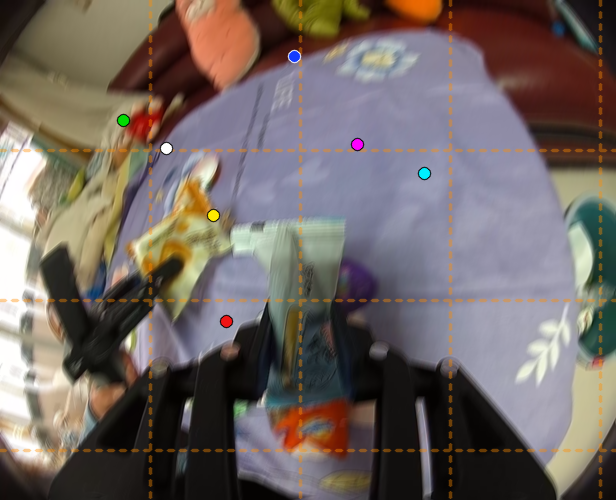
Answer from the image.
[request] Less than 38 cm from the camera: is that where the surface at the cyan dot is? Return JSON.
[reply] {"answer": true}
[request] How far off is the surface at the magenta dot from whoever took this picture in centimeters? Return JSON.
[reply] {"answer_cm": 25.1}
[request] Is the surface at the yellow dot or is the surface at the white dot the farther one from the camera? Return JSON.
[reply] {"answer": "surface at the white dot"}
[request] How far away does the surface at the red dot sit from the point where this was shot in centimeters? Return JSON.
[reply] {"answer_cm": 25.8}
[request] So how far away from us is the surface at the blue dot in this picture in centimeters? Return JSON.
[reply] {"answer_cm": 51.6}
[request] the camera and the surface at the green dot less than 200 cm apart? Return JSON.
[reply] {"answer": true}
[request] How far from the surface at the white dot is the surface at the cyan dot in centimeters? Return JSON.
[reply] {"answer_cm": 63.8}
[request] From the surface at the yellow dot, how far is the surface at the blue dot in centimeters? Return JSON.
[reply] {"answer_cm": 59.3}
